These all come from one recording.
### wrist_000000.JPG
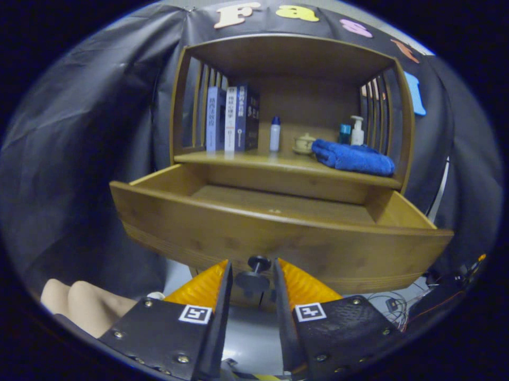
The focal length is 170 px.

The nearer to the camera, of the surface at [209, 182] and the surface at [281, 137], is the surface at [209, 182].
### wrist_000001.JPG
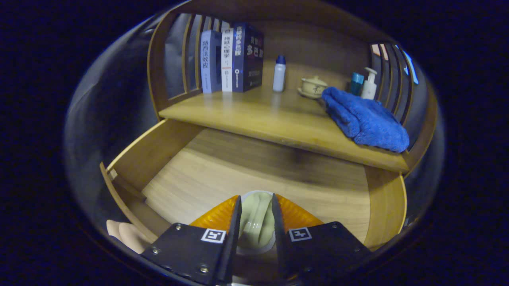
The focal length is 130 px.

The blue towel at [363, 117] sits 14.4 cm from the camera.
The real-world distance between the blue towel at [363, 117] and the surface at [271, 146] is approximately 22.9 cm.
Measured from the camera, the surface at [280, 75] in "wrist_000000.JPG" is 53.8 cm away.
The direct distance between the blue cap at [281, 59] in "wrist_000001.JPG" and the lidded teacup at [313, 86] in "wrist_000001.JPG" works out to 13.0 cm.
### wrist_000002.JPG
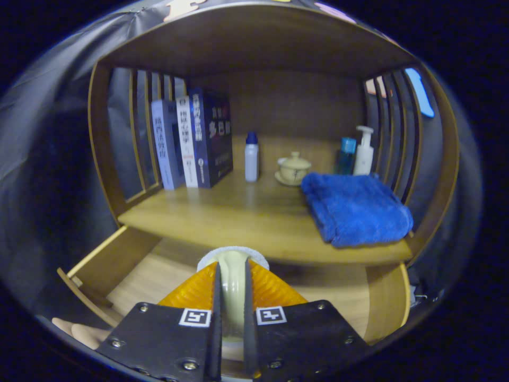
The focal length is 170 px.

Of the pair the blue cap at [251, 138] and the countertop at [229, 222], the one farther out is the blue cap.
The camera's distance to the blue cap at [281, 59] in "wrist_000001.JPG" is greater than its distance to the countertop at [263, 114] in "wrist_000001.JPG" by 6.7 cm.
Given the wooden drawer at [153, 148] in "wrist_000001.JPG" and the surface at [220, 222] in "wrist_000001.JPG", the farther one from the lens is the wooden drawer at [153, 148] in "wrist_000001.JPG".
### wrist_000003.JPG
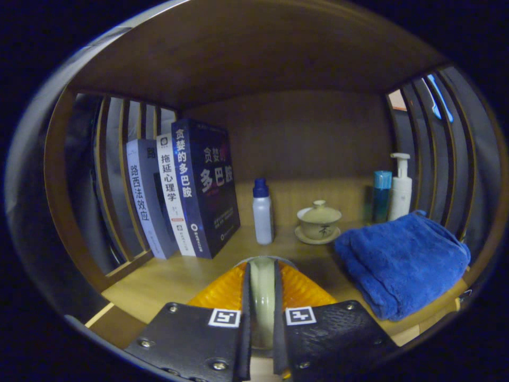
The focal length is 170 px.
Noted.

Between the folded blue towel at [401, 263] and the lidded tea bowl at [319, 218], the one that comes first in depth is the folded blue towel.
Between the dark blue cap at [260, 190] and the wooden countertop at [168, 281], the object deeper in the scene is the dark blue cap.
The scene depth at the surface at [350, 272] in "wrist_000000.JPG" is 16.1 cm.
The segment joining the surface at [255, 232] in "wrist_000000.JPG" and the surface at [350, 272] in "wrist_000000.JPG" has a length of 13.0 cm.
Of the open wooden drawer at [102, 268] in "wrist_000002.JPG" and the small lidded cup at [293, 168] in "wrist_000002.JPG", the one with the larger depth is the small lidded cup.
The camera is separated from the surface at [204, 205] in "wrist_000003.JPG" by 27.5 cm.
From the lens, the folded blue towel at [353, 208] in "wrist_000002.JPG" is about 23.1 cm away.
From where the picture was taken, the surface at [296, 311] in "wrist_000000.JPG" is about 6.0 cm away.
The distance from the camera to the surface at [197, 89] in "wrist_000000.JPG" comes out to 42.6 cm.
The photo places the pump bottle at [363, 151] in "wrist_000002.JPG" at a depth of 36.6 cm.
